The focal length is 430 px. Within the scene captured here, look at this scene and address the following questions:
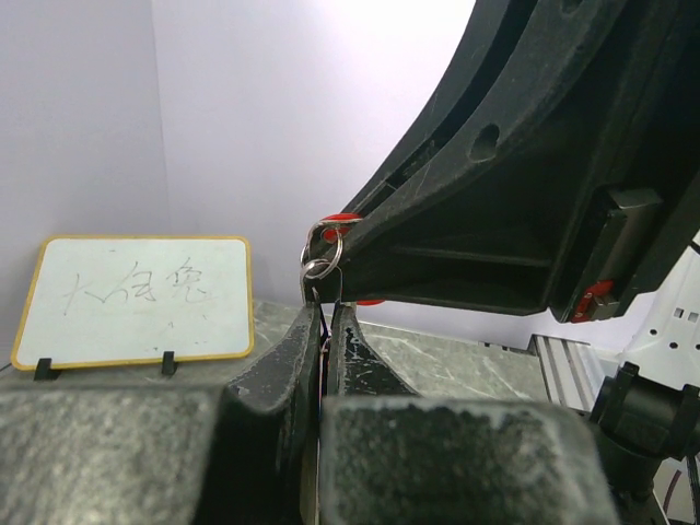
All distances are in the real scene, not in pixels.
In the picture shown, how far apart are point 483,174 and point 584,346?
0.72 metres

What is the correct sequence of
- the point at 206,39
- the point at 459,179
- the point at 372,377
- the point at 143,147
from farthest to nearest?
the point at 143,147 → the point at 206,39 → the point at 459,179 → the point at 372,377

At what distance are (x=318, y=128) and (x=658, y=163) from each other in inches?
25.78

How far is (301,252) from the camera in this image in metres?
0.80

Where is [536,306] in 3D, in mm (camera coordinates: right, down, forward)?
(59, 13, 134)

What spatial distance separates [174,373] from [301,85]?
479 mm

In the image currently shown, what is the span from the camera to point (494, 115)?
0.10 metres

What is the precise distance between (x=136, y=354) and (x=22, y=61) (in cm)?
40.2

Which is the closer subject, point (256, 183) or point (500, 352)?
point (500, 352)

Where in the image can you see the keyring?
[321,249]

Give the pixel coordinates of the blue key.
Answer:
[323, 328]

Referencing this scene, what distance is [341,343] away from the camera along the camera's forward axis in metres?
0.11

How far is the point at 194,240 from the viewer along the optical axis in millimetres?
689

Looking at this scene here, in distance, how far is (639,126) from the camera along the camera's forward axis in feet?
0.30

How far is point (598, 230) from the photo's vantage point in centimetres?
10.5

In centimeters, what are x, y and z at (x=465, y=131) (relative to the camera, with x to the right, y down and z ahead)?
(2.9, -3.3, 10.6)

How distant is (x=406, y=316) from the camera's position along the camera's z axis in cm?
78.7

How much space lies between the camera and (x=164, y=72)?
0.74 metres

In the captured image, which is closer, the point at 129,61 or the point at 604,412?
the point at 604,412
